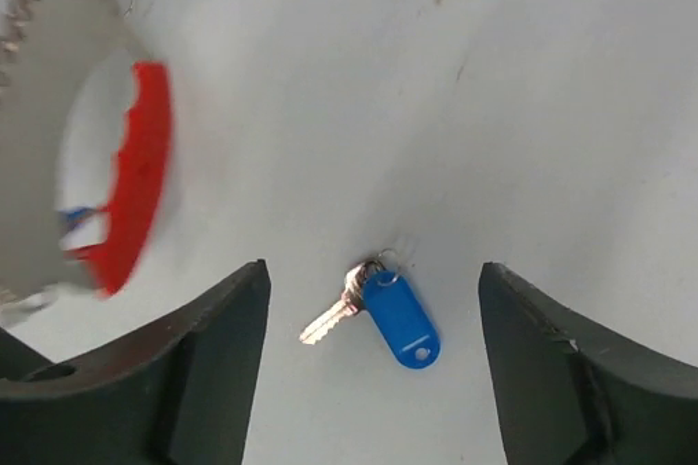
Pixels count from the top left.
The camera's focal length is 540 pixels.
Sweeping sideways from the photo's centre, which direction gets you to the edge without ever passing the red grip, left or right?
right
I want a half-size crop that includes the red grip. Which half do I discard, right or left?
right
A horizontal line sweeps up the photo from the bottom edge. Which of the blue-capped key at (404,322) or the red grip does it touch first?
the blue-capped key
